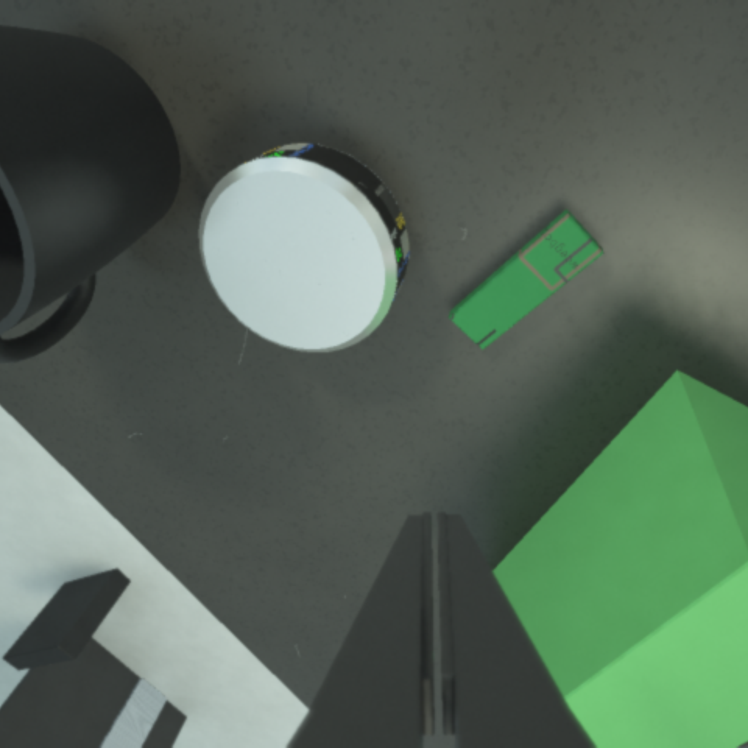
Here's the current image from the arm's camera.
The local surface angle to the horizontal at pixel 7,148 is 90°.
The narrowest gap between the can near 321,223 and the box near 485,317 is 26mm.
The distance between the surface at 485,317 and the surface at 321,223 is 85mm.
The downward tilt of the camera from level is 54°.
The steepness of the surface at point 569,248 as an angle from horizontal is 0°.
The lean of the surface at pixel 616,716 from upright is 90°.
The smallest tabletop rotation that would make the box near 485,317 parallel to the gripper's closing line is 46°.
